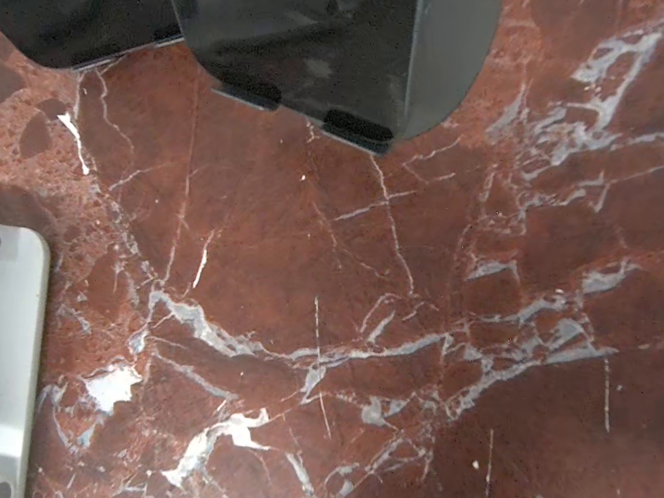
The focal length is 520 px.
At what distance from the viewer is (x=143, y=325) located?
0.196m

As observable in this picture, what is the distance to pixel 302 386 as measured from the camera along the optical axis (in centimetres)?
17.8

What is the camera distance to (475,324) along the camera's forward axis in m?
0.168

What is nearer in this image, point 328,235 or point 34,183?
point 328,235

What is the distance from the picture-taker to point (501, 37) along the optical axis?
18.0 cm

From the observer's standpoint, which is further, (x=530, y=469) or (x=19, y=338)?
(x=19, y=338)

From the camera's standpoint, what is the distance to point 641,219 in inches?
6.33

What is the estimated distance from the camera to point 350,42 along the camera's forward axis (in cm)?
12.7

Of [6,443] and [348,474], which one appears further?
[6,443]

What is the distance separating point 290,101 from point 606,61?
0.351 ft

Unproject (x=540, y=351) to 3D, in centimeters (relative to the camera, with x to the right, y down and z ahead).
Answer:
(6.7, 3.1, 16.2)

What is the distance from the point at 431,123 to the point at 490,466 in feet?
0.356

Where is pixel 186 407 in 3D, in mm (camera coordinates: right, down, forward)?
(-51, 53, 187)

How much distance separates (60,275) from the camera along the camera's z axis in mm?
207

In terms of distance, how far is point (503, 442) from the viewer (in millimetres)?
160

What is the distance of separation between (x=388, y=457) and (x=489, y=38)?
0.454 ft

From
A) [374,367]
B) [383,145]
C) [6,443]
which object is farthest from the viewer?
[6,443]

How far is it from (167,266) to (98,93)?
0.073 m

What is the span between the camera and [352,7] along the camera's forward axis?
11.8 centimetres

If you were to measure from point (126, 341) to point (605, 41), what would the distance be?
19.6 centimetres

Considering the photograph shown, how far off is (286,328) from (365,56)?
0.302 ft

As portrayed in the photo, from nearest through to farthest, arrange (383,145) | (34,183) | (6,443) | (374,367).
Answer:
(383,145) → (374,367) → (6,443) → (34,183)

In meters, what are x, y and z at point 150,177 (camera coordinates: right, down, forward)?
(-0.068, -0.025, 0.204)
